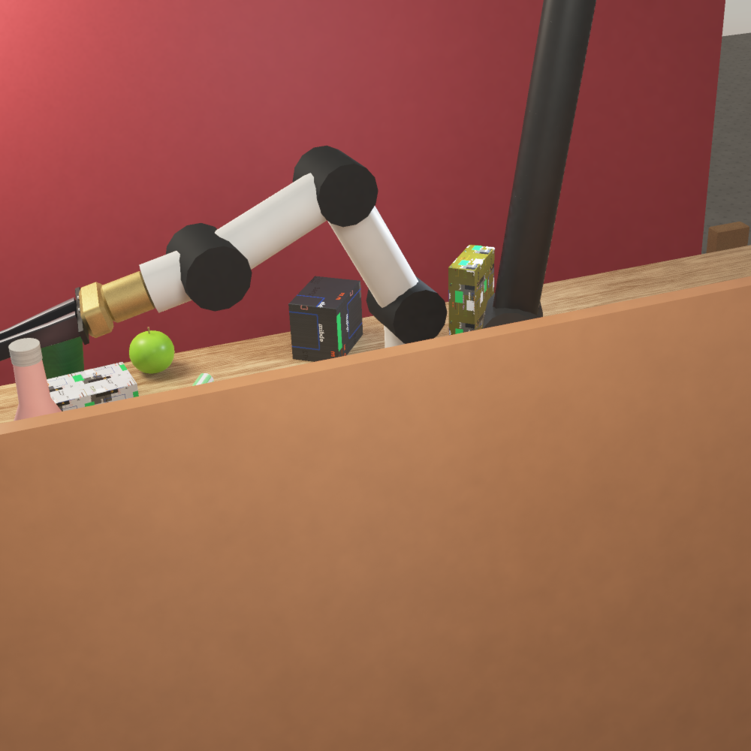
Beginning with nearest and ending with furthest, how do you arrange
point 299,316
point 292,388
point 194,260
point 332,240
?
point 292,388 → point 194,260 → point 299,316 → point 332,240

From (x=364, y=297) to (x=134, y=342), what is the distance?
669mm

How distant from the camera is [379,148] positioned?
221.0 cm

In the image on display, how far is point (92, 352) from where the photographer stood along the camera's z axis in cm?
218.9

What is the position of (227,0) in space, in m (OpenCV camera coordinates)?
(-0.246, -0.623, 2.001)

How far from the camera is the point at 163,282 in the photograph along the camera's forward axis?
132.5cm

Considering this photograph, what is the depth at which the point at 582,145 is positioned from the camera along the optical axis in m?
2.355

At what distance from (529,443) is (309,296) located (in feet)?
2.045

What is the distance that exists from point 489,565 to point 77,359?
27.71 inches

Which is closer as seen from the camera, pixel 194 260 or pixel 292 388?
pixel 292 388

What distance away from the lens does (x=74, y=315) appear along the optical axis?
1319 millimetres

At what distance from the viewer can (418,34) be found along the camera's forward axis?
2142 mm

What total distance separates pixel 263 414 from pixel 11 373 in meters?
1.163

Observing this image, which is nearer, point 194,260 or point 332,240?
point 194,260

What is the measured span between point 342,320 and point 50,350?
0.419m

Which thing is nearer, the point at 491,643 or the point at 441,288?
the point at 491,643

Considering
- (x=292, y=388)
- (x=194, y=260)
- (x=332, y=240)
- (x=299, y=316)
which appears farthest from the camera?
(x=332, y=240)

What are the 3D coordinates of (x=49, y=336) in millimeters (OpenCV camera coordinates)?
(-358, -43, 1325)

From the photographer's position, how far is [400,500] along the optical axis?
1227mm

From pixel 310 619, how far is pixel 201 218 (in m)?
1.072

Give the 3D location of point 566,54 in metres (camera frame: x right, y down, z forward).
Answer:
(0.203, -0.341, 1.280)

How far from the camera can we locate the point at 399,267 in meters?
1.490

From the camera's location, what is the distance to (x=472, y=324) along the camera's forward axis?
1.667 metres
